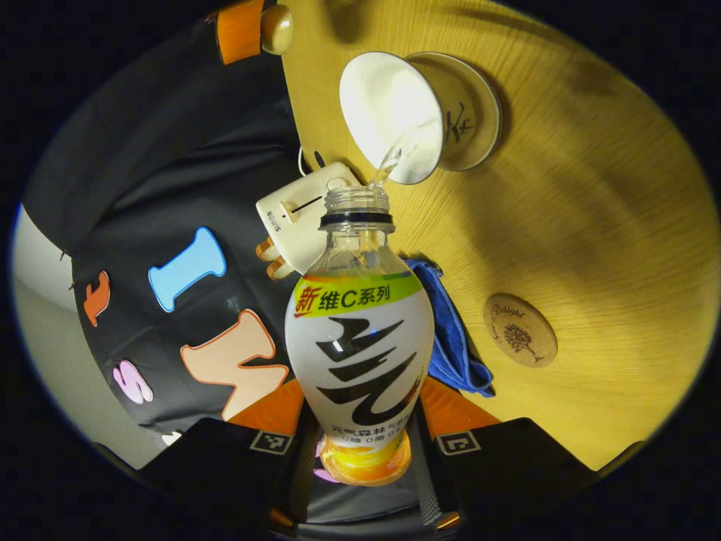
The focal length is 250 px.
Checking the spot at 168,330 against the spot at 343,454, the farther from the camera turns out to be the spot at 168,330.
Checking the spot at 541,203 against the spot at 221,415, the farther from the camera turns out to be the spot at 221,415.
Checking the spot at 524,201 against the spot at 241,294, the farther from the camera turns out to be the spot at 241,294.
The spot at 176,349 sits 613 millimetres from the camera.
